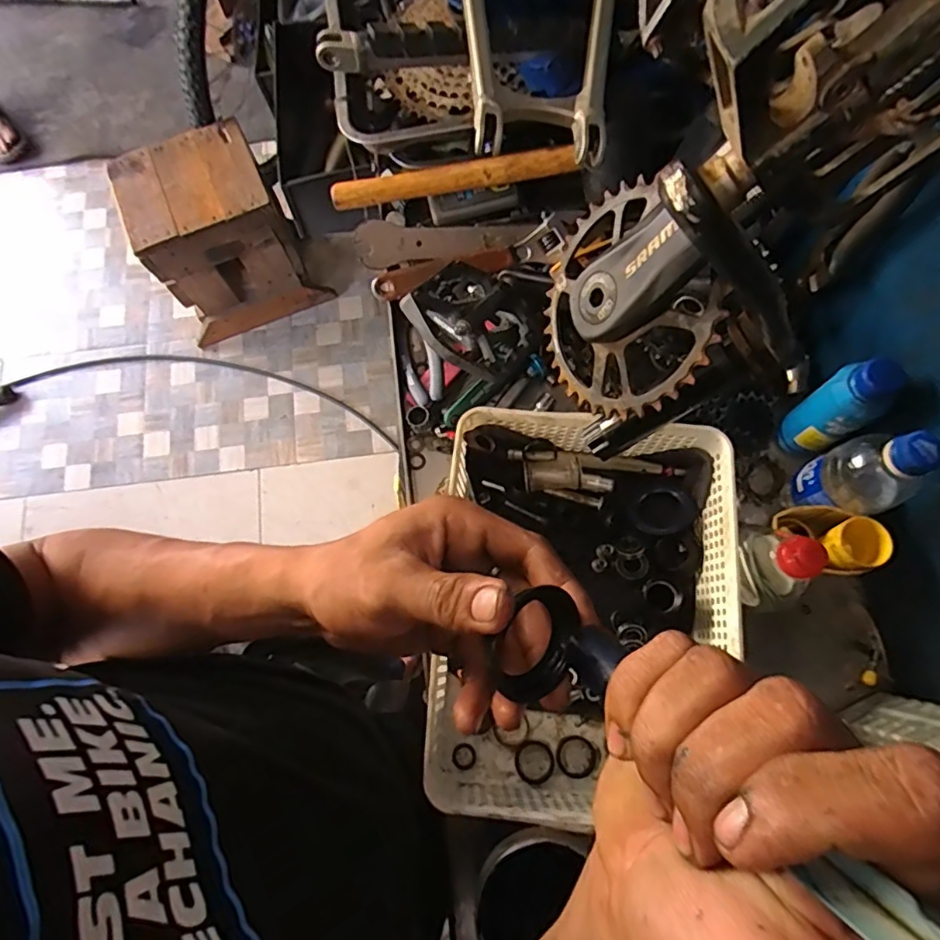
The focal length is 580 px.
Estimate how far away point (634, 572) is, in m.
0.477
